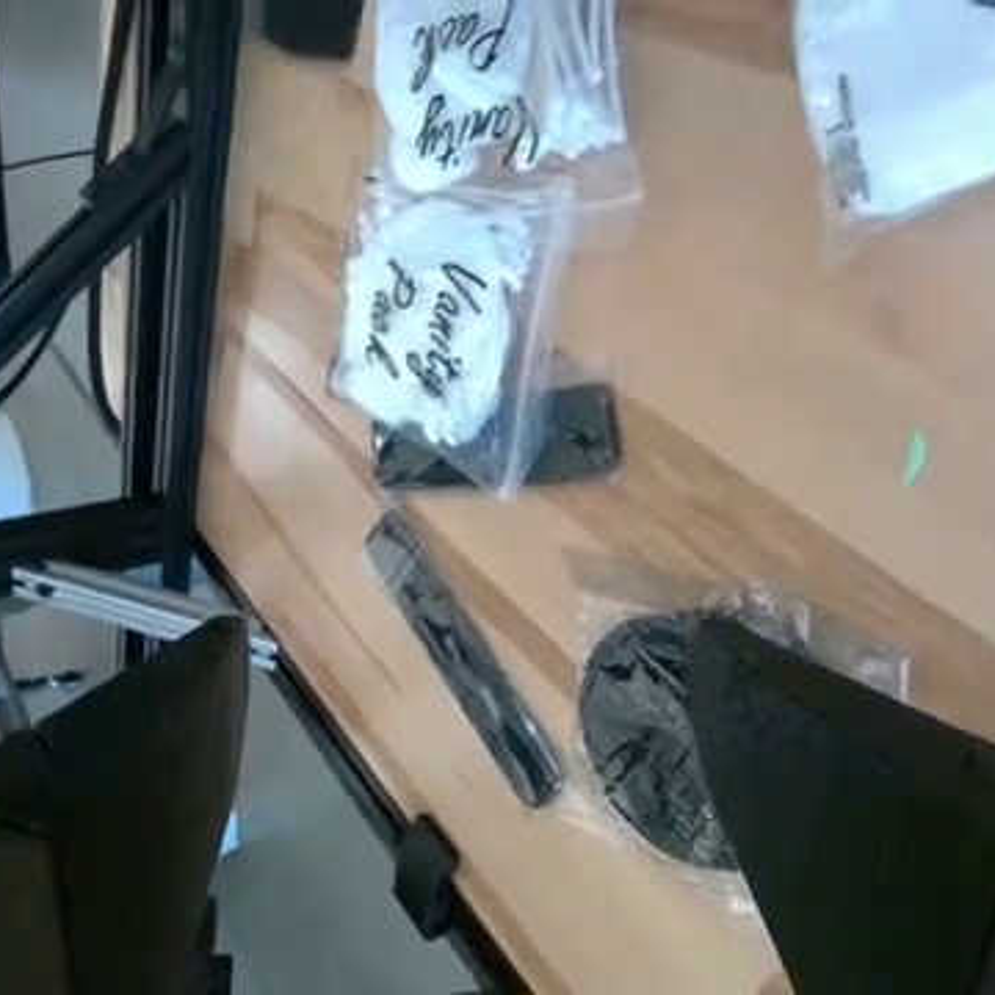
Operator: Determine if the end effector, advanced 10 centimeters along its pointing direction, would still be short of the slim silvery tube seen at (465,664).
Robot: Yes
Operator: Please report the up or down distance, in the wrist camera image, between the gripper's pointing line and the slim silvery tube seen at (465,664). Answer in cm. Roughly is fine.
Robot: Down by 12 centimeters
